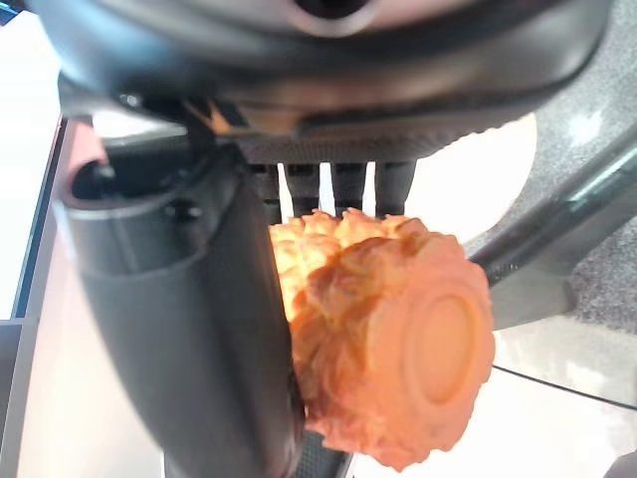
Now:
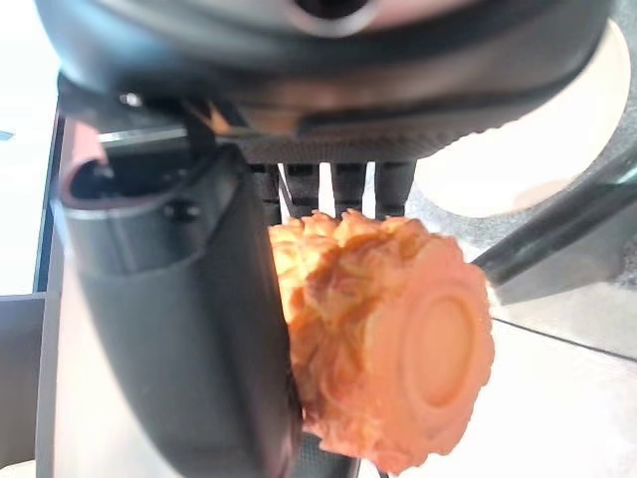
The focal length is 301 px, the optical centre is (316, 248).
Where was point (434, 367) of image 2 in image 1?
moved
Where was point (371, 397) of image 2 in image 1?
moved
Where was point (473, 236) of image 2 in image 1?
hidden
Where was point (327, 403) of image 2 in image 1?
moved
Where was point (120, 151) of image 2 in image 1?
on the gripper
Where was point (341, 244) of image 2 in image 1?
moved
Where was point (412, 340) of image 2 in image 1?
moved
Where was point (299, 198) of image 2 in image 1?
on the gripper
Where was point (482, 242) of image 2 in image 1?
hidden
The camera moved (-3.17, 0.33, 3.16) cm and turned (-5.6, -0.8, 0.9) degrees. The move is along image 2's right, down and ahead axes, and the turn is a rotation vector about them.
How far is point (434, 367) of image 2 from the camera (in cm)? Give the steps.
In image 1: it moved, so can't triangulate
Depth ≈ 7.6 cm
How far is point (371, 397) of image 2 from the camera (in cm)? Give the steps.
In image 1: it moved, so can't triangulate
Depth ≈ 6.7 cm
